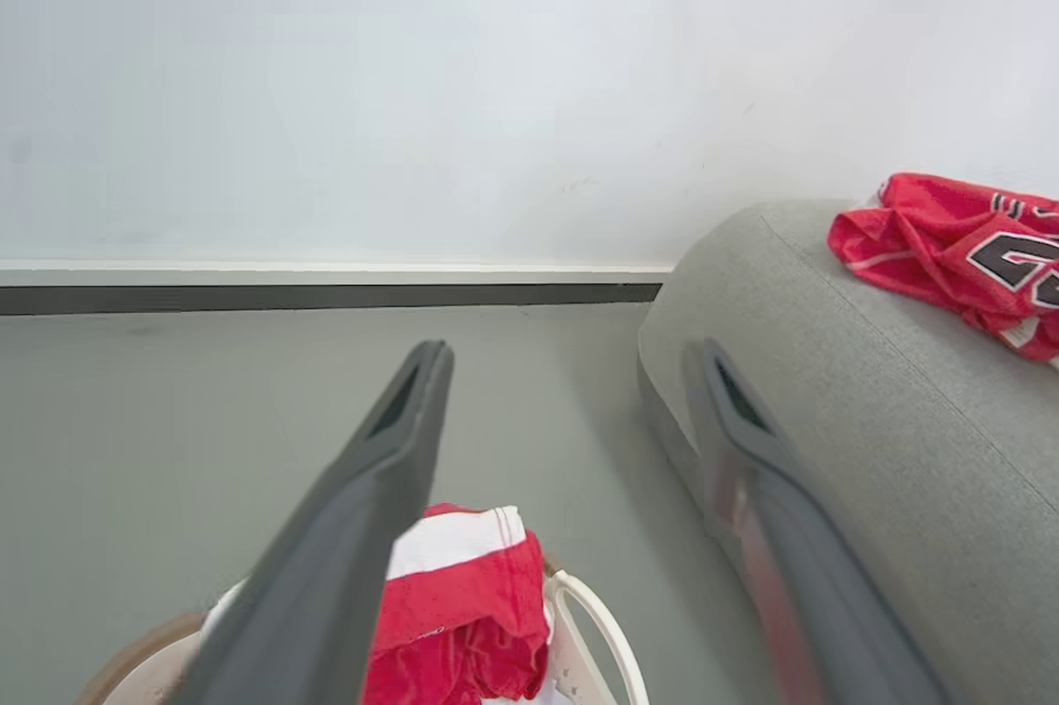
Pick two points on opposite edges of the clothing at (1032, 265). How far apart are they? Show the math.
Real span ≈ 12.0 cm
Opposite edges: (1017, 350), (1045, 199)
Span in the image = sqrt((1045 - 1017)^2 + (350 - 199)^2) = 154 px
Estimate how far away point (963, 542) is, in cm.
37.5
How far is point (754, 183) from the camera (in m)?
0.881
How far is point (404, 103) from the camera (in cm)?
59.9
